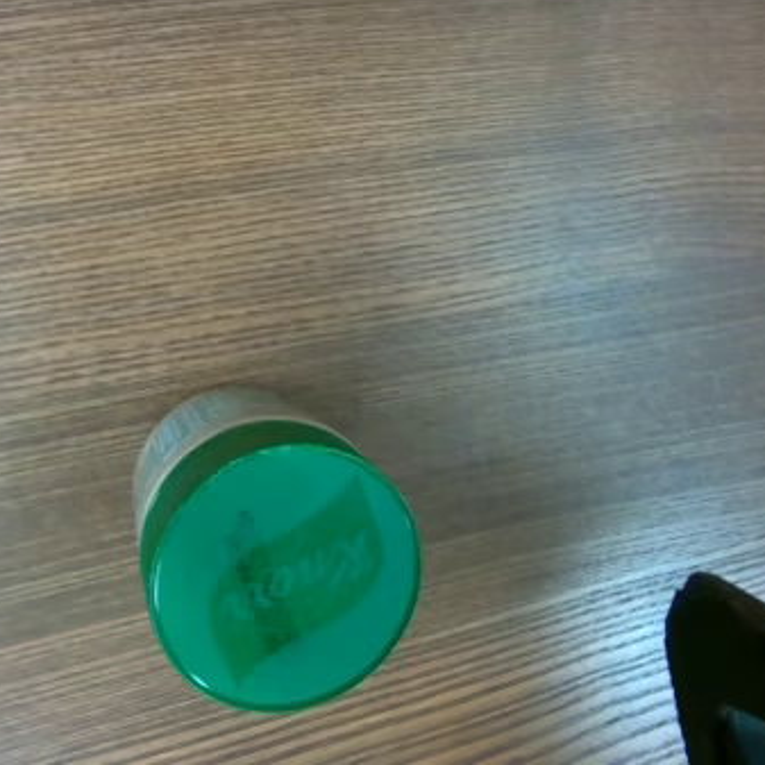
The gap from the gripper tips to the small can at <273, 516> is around 0.075 m.
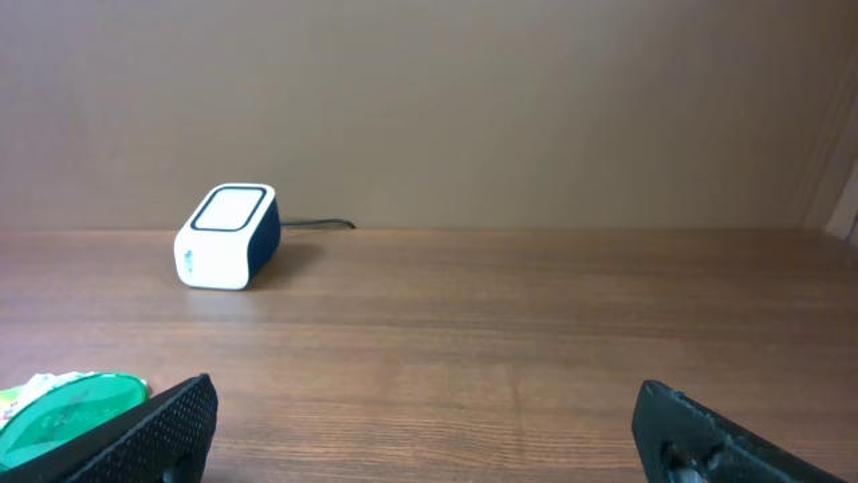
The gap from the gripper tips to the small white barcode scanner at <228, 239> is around 0.442 m.
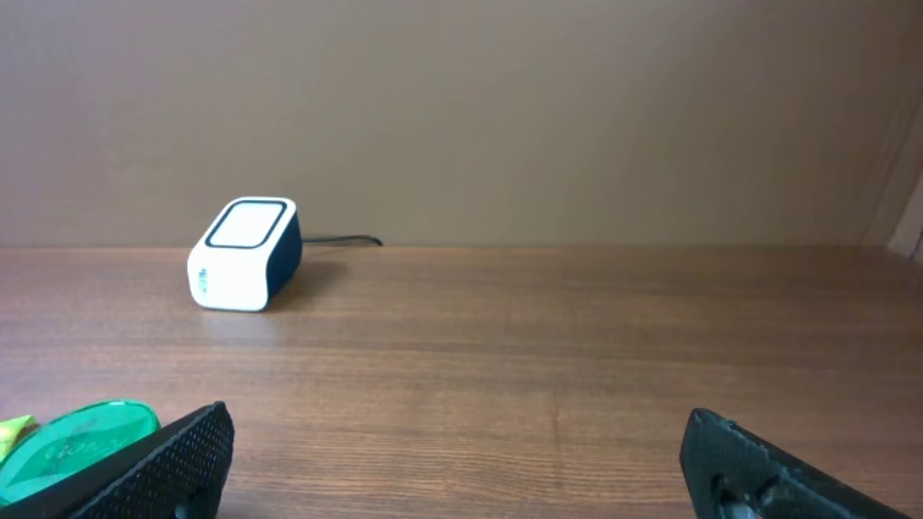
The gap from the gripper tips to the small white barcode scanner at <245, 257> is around 0.442 m.
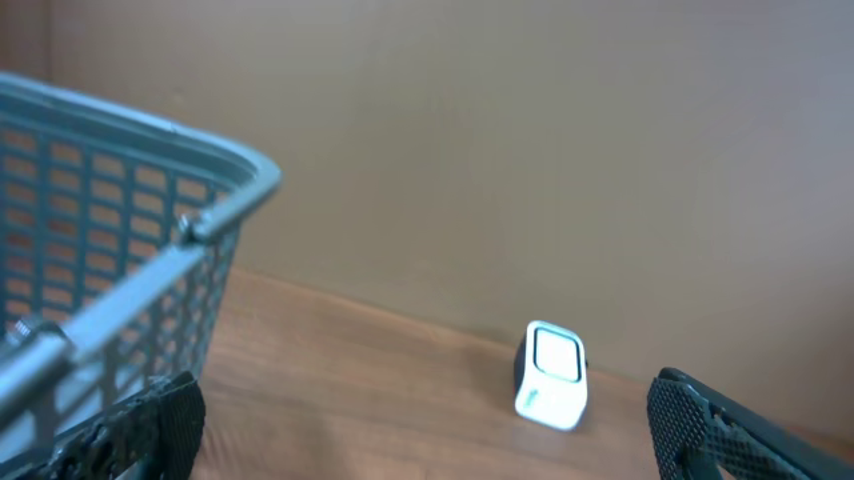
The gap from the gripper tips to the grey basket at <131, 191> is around 0.372 m.
